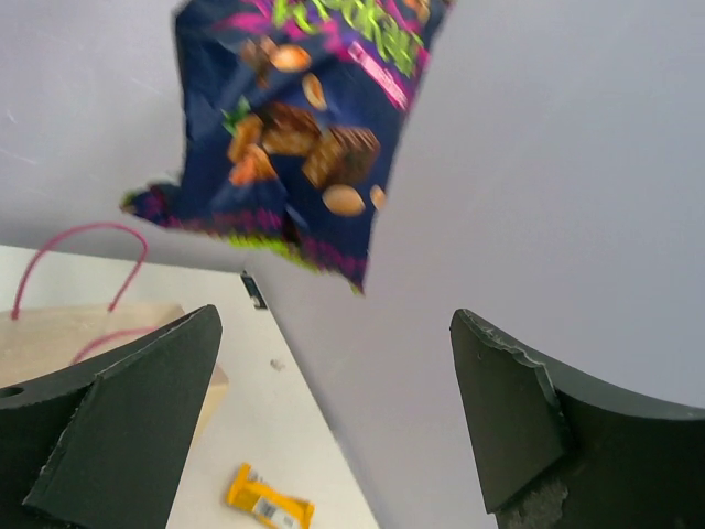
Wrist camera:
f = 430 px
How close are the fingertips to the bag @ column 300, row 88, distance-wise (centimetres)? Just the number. 12.5
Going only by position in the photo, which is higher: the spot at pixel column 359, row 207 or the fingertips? the spot at pixel column 359, row 207
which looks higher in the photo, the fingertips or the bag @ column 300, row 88 the bag @ column 300, row 88
